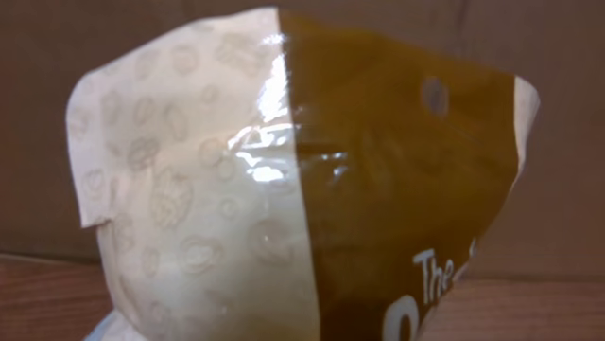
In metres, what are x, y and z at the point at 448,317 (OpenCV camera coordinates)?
(0.132, 0.133, 0.277)

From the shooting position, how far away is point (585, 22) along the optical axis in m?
0.136

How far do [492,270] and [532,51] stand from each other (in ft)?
0.696

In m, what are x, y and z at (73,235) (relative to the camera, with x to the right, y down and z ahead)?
(-0.234, 0.065, 0.309)

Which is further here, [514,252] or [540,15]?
[514,252]

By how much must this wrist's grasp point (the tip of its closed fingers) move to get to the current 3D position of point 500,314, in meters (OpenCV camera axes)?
(0.181, 0.097, 0.182)

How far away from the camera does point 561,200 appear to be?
0.213 m

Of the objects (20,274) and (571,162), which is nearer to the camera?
(571,162)

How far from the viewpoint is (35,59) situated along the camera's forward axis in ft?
0.575

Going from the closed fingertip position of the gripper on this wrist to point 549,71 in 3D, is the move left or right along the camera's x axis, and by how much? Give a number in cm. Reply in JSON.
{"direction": "right", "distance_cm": 12.4}

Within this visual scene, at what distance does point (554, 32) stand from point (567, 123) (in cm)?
5.9

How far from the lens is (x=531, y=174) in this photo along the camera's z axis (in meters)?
0.198

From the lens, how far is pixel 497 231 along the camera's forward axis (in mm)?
243

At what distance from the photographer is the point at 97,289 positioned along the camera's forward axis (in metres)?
0.305

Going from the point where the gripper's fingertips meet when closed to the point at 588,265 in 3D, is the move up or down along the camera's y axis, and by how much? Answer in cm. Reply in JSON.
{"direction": "down", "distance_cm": 4.8}

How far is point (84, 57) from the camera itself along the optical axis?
17.1cm

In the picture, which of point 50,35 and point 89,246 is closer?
point 50,35

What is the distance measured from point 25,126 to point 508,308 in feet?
1.382

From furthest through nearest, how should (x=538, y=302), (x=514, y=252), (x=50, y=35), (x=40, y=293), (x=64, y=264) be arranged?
(x=64, y=264) → (x=40, y=293) → (x=538, y=302) → (x=514, y=252) → (x=50, y=35)

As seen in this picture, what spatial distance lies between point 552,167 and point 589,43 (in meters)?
0.081

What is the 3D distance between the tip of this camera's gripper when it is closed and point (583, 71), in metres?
0.172

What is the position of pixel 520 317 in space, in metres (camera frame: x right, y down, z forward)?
(0.196, 0.132, 0.275)

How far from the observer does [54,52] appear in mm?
171

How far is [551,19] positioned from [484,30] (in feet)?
0.091

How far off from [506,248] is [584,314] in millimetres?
106

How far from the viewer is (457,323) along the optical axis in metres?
0.273

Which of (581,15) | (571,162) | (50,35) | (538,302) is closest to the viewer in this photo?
(581,15)
